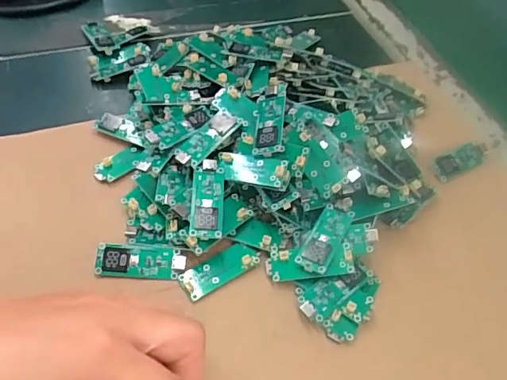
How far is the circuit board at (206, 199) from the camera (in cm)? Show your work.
Endpoints: (208, 170), (205, 239)
True span: about 4.2 cm
Span in pixels = sqrt((208 - 205)^2 + (239 - 170)^2) = 69 px
Focal length: about 480 px
Distance from the camera = focal length * true span / span in pixels = 480 * 4.2 / 69 = 29.2 cm
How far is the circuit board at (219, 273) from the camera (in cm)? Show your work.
Endpoints: (184, 292), (255, 249)
True span: about 4.9 cm
Span in pixels = sqrt((255 - 184)^2 + (292 - 249)^2) = 83 px
Distance from the camera = focal length * true span / span in pixels = 480 * 4.9 / 83 = 28.3 cm
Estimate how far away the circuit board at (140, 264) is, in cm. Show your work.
Endpoints: (95, 259), (186, 264)
True span: about 5.4 cm
Span in pixels = sqrt((186 - 95)^2 + (264 - 259)^2) = 91 px
Distance from the camera = focal length * true span / span in pixels = 480 * 5.4 / 91 = 28.5 cm
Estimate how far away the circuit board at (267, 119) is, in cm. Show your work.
Endpoints: (274, 86), (271, 155)
True span: about 4.5 cm
Span in pixels = sqrt((274 - 271)^2 + (155 - 86)^2) = 69 px
Distance from the camera = focal length * true span / span in pixels = 480 * 4.5 / 69 = 31.3 cm
